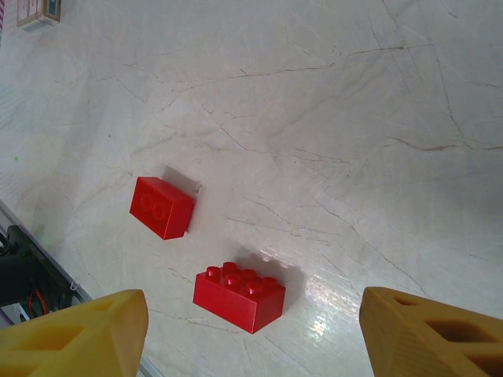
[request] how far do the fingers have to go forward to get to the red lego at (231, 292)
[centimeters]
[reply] 6.5
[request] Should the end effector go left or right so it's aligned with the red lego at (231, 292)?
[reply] left
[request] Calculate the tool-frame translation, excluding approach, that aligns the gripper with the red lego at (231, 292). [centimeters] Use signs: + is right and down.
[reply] [-1.1, 5.9]
